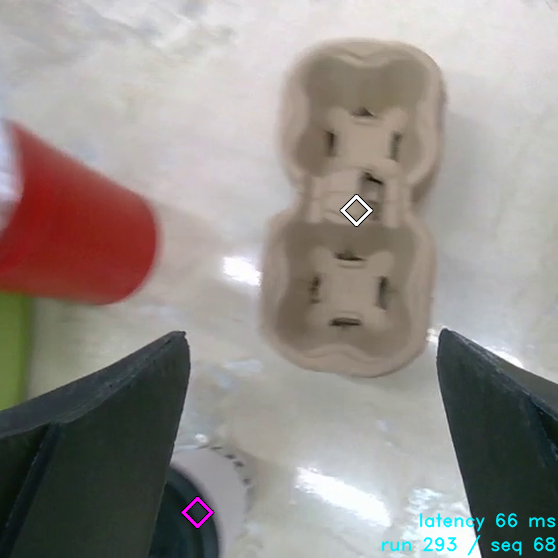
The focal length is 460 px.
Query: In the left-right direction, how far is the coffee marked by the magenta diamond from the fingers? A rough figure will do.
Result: 6 centimeters left
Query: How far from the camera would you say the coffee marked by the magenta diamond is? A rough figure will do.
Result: About 24 centimeters
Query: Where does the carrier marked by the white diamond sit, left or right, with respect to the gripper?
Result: Right
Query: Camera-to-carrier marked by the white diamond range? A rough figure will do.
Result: About 28 centimeters
